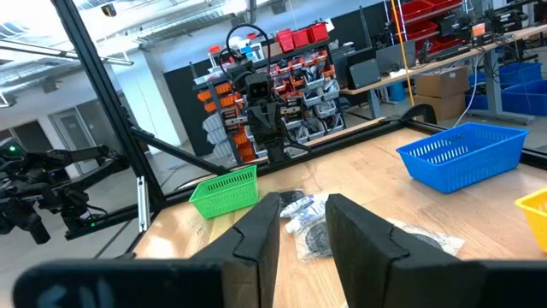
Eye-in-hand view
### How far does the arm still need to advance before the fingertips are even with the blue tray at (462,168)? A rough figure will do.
About 0.27 m.

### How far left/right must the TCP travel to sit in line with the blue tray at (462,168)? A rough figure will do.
Right by 0.26 m.

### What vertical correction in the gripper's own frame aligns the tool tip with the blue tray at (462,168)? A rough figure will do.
Down by 0.10 m.

